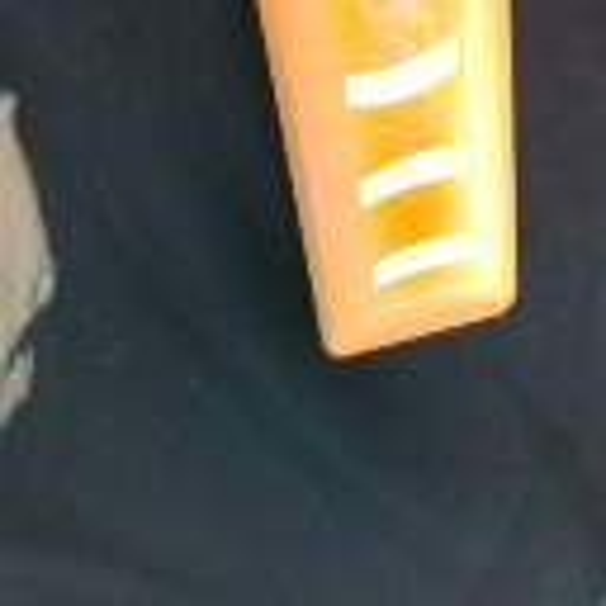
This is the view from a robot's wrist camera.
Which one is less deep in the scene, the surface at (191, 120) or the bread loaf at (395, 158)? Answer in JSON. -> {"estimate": "bread loaf at (395, 158)"}
